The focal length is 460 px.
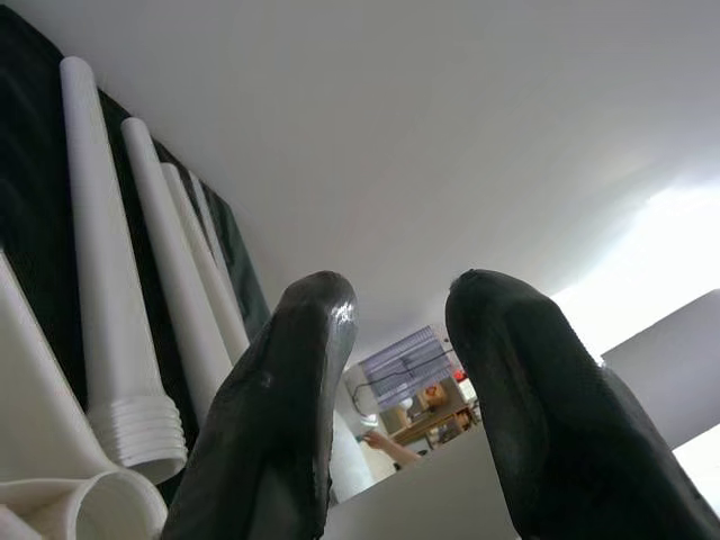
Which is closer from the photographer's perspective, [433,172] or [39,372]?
[39,372]

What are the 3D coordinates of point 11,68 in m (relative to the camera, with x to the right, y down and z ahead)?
(-0.291, -0.166, 0.374)

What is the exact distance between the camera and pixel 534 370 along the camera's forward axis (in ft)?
0.205

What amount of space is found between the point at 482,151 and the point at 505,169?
0.085m

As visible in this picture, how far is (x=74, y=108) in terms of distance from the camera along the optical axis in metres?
0.417

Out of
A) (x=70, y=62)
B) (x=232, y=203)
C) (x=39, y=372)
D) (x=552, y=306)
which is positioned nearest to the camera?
(x=552, y=306)

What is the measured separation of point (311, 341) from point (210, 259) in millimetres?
438

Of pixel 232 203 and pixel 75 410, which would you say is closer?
pixel 75 410

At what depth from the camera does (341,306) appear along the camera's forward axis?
85mm

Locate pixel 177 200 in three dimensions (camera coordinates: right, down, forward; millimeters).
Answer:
(-209, -76, 509)

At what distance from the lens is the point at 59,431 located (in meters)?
0.195

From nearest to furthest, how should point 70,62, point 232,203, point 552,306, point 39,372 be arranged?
point 552,306
point 39,372
point 70,62
point 232,203

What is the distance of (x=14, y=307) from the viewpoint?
0.680 ft

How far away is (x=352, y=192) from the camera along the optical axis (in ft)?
2.769

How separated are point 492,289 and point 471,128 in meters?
0.793

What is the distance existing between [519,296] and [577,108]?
906 millimetres

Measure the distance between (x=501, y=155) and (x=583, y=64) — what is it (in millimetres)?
203

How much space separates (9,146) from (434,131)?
625 mm

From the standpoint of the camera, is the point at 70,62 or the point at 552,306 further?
the point at 70,62

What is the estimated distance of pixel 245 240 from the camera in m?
0.848

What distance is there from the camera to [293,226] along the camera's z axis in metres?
0.863

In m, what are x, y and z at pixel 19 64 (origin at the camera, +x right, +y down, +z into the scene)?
(-0.295, -0.175, 0.386)

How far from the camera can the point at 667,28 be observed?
2.570 feet
